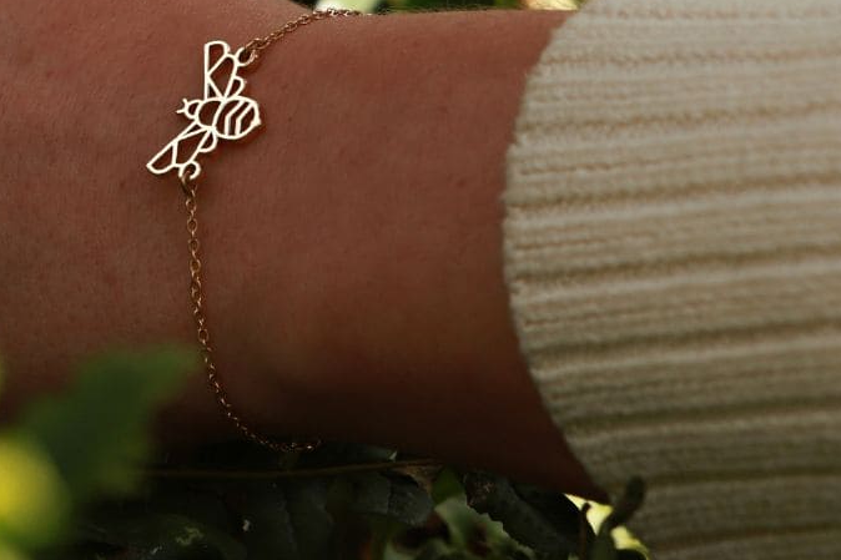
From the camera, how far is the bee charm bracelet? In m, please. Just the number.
0.274
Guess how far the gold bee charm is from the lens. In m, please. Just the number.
0.277
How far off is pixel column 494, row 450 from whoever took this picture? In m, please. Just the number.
0.259
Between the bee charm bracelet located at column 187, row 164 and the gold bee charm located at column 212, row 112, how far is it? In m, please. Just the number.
0.008
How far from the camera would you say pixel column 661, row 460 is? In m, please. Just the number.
0.245
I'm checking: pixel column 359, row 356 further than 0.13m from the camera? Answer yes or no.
yes
